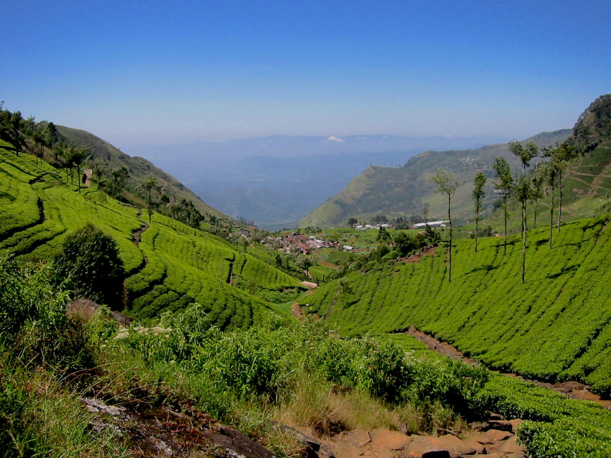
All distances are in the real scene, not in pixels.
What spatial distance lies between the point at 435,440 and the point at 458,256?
42.9m

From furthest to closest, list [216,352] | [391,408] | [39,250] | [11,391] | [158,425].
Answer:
[39,250], [391,408], [216,352], [158,425], [11,391]

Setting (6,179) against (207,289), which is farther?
(6,179)

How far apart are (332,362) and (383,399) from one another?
166 centimetres

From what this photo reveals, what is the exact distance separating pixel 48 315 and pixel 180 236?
62.7 m

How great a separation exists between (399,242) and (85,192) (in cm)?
6594

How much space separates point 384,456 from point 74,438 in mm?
5356

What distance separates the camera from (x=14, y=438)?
117 inches

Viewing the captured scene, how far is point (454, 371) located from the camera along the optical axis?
1102 cm

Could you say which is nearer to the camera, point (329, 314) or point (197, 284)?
point (197, 284)

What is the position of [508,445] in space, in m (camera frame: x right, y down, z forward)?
(5.24, 5.58, 8.91)

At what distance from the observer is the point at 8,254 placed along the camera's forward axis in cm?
605

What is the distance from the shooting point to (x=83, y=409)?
3.95m

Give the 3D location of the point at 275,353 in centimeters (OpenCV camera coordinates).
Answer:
(-73, 300, 834)

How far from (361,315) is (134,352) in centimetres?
4081

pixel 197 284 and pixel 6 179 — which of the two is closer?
pixel 197 284

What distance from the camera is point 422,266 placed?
4962cm

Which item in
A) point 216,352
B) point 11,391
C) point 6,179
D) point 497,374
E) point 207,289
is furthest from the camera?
point 6,179

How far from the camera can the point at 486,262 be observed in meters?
42.2

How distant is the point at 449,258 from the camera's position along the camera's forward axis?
48719 millimetres

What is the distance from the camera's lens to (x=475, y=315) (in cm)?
3278

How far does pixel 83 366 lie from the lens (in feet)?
17.0

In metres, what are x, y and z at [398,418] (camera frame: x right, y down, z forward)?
(2.32, 4.73, 8.61)
